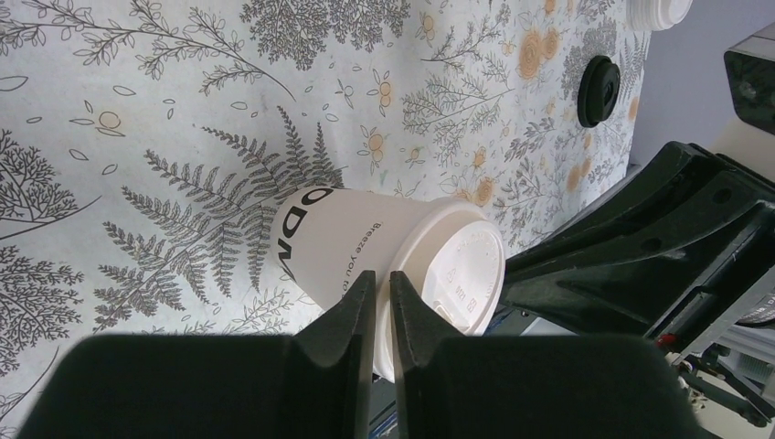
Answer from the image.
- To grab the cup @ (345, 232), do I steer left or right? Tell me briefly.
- Looks like left.
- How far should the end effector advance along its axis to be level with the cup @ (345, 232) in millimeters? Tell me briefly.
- Looks like 34 millimetres.
